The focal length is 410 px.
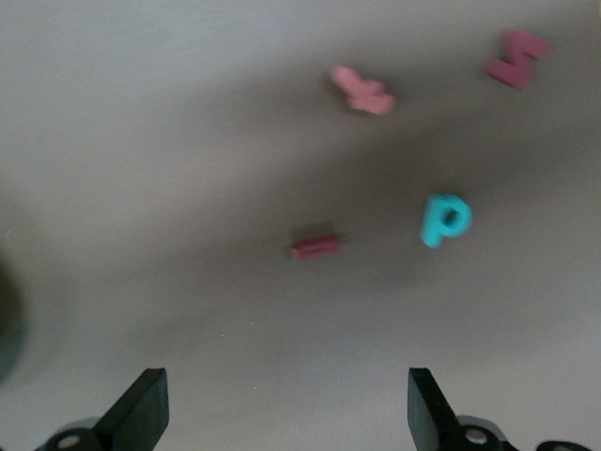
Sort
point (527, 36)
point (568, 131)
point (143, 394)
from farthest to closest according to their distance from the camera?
point (568, 131) → point (527, 36) → point (143, 394)

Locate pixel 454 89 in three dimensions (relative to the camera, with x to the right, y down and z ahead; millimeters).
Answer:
(85, -75, 220)

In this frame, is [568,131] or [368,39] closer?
[368,39]

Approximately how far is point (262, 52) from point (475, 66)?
0.114 meters

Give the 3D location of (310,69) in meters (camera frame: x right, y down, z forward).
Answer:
(0.005, -0.081, 0.212)

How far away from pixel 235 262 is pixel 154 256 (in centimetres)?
4.8

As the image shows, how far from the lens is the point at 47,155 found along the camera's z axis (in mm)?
223

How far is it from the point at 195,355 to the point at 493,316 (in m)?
0.212

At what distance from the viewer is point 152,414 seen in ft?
0.453

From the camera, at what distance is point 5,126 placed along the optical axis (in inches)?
8.47

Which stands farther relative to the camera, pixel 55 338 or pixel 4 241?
pixel 55 338

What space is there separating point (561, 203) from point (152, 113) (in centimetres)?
25.1

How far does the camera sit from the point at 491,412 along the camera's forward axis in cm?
33.0

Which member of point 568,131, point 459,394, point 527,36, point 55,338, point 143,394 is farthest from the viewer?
point 459,394

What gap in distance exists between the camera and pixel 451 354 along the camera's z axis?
0.987 feet

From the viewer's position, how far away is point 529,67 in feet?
0.712

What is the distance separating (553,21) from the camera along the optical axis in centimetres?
20.8

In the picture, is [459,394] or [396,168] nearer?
[396,168]

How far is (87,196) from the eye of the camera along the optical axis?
0.234 meters

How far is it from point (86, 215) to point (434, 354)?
0.826ft

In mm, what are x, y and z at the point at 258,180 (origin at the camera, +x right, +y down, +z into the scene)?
(-24, -26, 235)

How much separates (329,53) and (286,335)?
182 millimetres

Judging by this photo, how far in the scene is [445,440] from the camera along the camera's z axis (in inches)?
4.18
